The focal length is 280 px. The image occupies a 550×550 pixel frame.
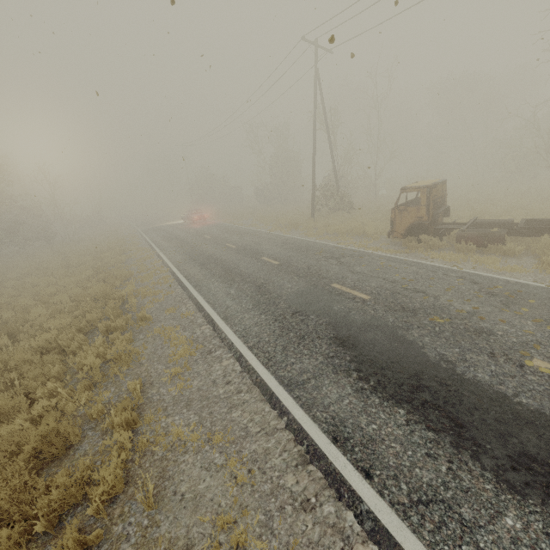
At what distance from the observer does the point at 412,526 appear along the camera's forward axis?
2836 mm

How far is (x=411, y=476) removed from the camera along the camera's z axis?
3256 mm

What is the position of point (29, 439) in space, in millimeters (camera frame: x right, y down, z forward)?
(-3760, 2522, 4215)

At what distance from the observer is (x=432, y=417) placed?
3.89m

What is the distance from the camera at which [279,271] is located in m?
10.8

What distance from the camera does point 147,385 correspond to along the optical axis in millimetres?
5844

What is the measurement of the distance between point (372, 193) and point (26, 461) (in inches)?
1162

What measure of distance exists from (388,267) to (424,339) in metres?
4.44

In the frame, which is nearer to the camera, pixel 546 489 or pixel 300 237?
pixel 546 489

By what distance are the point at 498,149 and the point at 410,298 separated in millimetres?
31142

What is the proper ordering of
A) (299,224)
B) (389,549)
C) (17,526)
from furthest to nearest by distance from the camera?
(299,224)
(17,526)
(389,549)

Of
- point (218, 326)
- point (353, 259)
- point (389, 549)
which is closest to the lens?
point (389, 549)

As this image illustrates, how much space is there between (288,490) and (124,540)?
6.56 feet

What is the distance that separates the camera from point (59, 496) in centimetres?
357

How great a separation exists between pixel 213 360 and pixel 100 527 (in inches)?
126

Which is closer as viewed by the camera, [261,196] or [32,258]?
[32,258]

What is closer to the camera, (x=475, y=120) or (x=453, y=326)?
(x=453, y=326)

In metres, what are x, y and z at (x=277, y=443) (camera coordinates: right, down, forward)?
(0.03, 2.51, 4.11)

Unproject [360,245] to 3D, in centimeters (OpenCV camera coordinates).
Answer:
(408, -141, 1312)

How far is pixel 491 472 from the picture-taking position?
314 centimetres

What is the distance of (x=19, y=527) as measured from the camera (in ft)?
11.4

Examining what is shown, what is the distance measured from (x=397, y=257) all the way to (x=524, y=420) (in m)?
7.63

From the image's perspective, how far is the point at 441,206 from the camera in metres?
12.3
